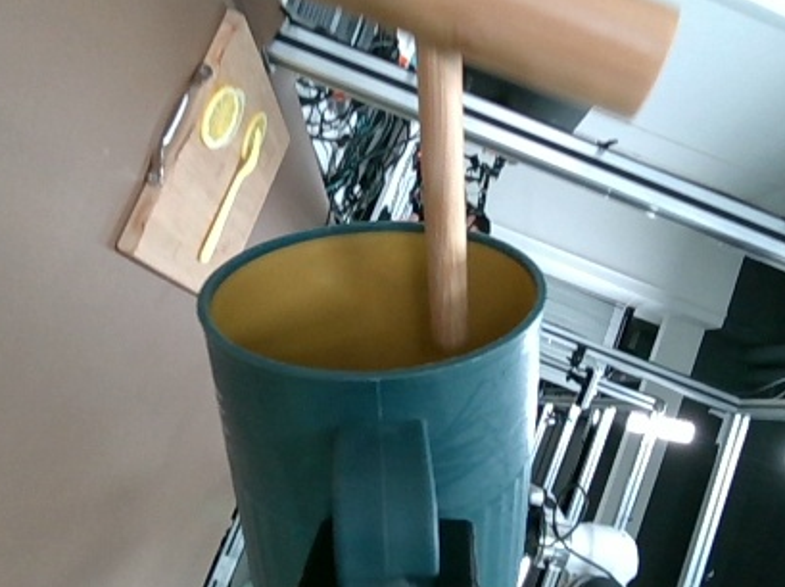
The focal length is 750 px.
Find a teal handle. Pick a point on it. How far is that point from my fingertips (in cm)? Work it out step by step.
Where the fingertips would meet: at (395, 561), depth ≈ 16.4 cm
Teal handle: at (386, 522), depth ≈ 13.2 cm
Forward = object depth − fingertip depth = 13.2 − 16.4 = -3.2 cm
Right of the fingertips ≈ 0.1 cm
Down from the fingertips ≈ -1.9 cm
Distance = √(forward² + right² + down²) = √((-3.2)² + 0.1² + (-1.9)²) = 3.7 cm
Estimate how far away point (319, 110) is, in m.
1.135
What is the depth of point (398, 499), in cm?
13.2
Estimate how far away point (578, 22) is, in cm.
13.8
